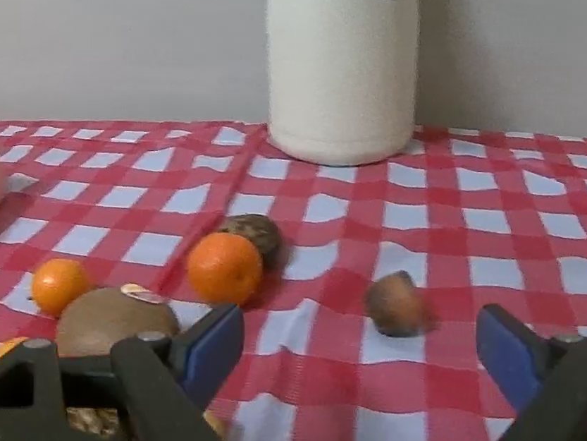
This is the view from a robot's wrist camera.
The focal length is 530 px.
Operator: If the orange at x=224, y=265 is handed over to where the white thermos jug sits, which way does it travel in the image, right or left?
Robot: right
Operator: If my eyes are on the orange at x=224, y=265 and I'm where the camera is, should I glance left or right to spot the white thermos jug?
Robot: right
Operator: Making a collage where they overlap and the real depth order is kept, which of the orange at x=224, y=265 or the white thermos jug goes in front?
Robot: the orange
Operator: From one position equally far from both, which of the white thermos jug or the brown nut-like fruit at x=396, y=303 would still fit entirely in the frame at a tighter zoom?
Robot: the brown nut-like fruit
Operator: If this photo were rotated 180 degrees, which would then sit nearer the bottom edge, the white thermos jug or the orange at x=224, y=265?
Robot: the white thermos jug
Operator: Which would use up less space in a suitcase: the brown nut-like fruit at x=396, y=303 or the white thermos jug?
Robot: the brown nut-like fruit
